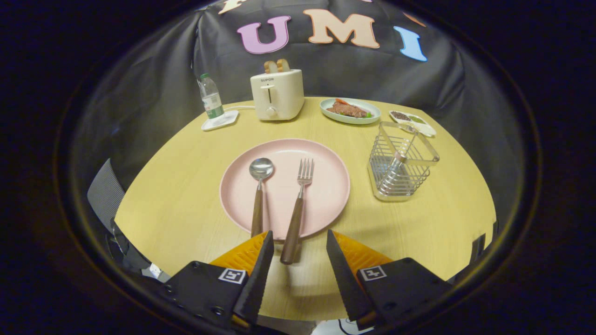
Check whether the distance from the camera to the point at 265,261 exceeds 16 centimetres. No.
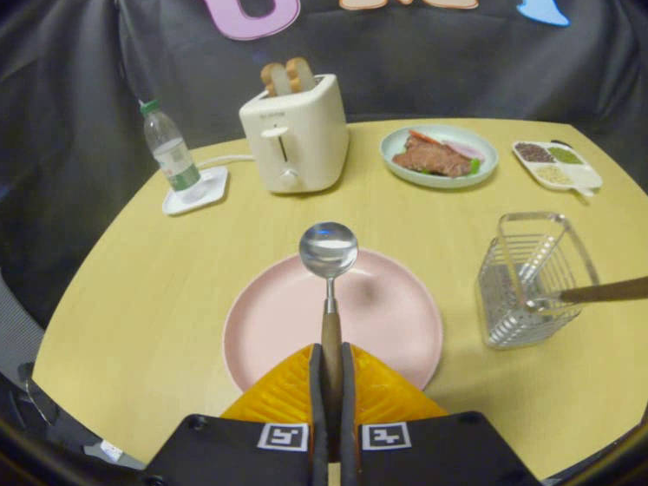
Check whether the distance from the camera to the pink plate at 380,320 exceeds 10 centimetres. Yes.
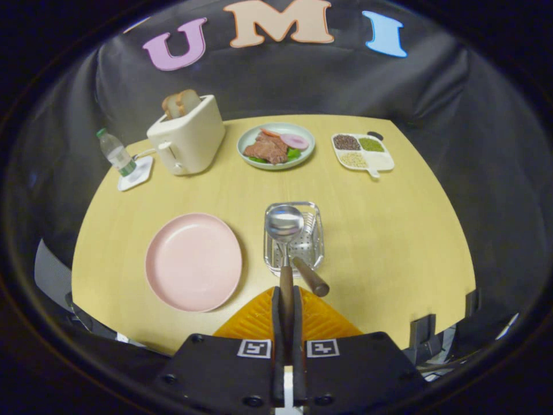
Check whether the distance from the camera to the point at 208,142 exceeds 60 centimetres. No.
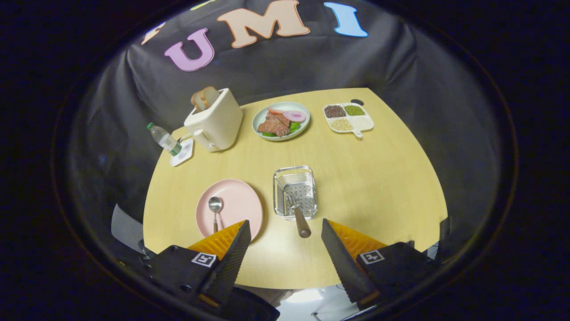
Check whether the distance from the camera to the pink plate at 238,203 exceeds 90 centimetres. No.
